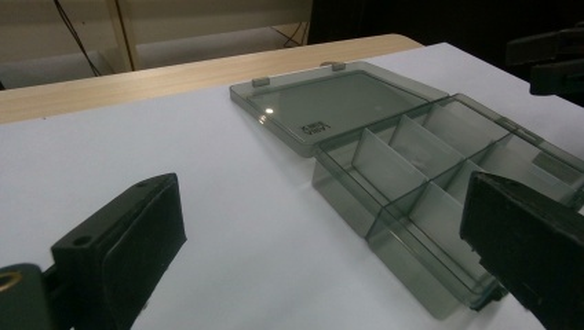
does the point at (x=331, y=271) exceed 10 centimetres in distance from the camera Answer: Yes
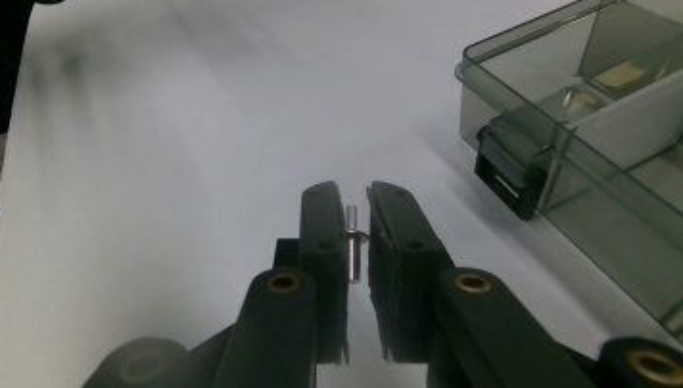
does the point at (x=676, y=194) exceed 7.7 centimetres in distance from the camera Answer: Yes
